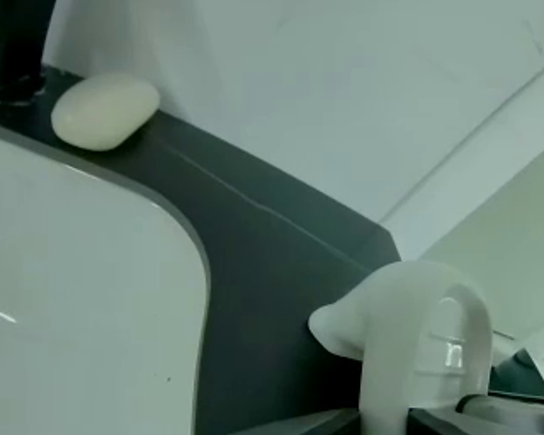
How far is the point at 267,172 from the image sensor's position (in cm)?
25.0

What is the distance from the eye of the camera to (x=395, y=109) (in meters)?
0.215

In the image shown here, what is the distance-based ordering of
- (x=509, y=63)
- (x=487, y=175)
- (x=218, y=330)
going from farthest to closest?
(x=487, y=175), (x=509, y=63), (x=218, y=330)

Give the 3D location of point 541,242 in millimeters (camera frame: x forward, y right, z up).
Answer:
(482, 770, -22)

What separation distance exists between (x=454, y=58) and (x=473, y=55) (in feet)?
0.061

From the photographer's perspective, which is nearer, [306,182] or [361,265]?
[361,265]

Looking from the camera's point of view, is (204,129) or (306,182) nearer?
(204,129)

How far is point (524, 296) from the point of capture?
0.651m

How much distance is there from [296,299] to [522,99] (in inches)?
11.47

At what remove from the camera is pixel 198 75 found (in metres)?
0.216

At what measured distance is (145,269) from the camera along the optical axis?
0.137m

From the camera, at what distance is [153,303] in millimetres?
125

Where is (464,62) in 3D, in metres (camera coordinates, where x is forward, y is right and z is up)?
(0.177, 0.149, 0.151)

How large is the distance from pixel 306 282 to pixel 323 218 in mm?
86

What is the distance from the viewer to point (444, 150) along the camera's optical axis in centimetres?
22.9

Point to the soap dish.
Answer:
(413,349)

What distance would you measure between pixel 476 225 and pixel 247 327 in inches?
23.61

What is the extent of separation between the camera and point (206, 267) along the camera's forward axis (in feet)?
0.494
